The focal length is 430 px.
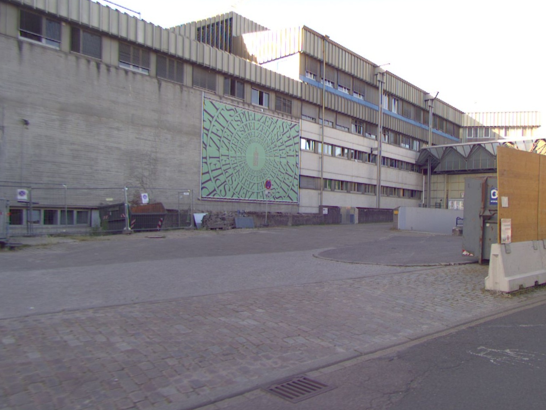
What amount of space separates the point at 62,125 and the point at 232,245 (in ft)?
39.5

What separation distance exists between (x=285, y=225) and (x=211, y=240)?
39.4ft

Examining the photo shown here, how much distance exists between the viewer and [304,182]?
35.4m

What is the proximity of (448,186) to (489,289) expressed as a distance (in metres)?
43.6

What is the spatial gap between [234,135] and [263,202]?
528 cm

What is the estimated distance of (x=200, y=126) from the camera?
91.3 feet

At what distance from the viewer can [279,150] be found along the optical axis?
3284 cm

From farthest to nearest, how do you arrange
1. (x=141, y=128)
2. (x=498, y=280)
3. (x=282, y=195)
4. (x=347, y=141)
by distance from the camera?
(x=347, y=141)
(x=282, y=195)
(x=141, y=128)
(x=498, y=280)

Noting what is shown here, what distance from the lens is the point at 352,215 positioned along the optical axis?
36.2 metres

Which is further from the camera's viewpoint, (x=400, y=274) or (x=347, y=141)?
(x=347, y=141)

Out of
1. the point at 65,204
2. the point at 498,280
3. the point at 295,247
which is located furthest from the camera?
the point at 65,204

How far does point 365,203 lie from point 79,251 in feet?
106

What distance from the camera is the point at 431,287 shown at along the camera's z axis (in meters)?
8.73

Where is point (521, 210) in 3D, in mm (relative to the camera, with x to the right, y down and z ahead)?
(5594, 122, 9203)

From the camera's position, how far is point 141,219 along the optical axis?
20.3 m

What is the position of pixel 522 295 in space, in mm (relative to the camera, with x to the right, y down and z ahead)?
(5132, 1795, 8381)

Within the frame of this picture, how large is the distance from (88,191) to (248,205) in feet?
36.3

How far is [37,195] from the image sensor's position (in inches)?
839

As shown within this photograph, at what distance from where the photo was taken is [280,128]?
1294 inches

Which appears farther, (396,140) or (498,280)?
(396,140)

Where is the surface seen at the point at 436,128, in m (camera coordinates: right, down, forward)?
(21.25, -9.53, 53.98)

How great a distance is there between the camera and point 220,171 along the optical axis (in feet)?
94.8

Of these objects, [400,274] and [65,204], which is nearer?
[400,274]
